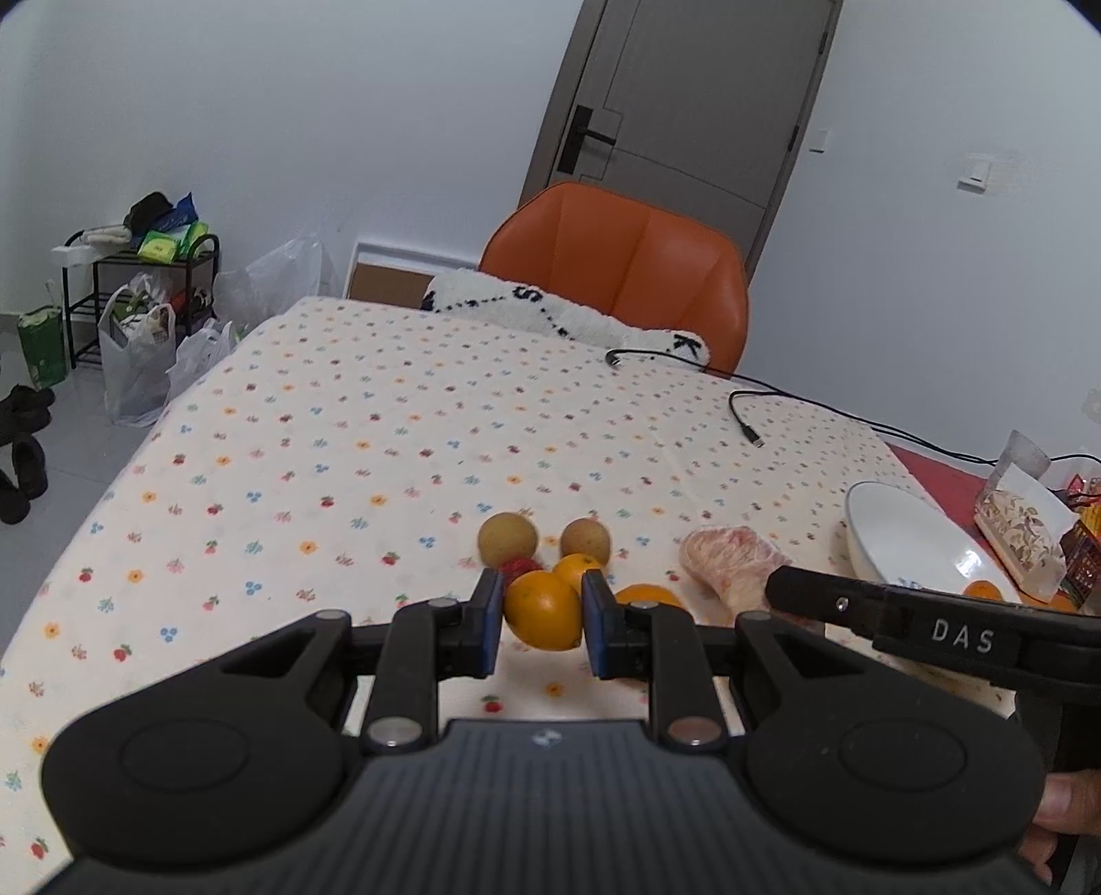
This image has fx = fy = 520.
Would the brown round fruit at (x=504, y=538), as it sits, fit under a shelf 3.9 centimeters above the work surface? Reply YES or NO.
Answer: YES.
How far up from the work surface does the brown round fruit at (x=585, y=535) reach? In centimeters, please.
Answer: ~2.2 centimeters.
